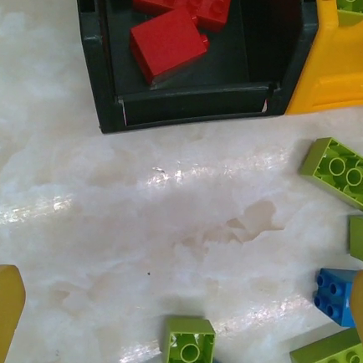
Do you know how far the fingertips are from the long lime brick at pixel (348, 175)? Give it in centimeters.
Around 20.0 centimeters
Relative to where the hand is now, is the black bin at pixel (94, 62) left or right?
Left
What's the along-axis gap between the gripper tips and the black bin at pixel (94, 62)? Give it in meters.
Around 0.096 meters
